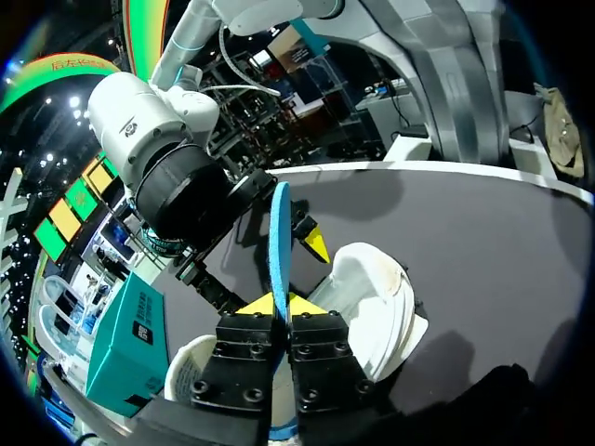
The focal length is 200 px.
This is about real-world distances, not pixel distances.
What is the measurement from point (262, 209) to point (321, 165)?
212 mm

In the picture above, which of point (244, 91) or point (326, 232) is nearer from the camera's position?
point (326, 232)

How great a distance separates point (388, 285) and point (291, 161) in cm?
308.1

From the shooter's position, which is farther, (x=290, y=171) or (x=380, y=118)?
(x=380, y=118)

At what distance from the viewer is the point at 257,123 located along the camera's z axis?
229.1 centimetres

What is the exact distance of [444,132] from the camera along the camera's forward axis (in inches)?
16.93

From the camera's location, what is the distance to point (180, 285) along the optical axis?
1.695ft

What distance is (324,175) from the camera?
493 mm

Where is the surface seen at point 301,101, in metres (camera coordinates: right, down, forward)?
(0.257, -2.690, 3.825)

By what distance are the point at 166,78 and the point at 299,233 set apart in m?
0.599

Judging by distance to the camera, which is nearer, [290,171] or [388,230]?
[388,230]

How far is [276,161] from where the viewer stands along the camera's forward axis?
292.1 centimetres

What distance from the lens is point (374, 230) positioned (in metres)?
0.274

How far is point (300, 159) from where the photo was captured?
2984 millimetres

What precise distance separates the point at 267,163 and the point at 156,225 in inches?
106.67

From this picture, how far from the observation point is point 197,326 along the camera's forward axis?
337 mm

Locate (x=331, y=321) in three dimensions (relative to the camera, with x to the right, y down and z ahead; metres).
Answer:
(0.019, 0.046, 0.083)
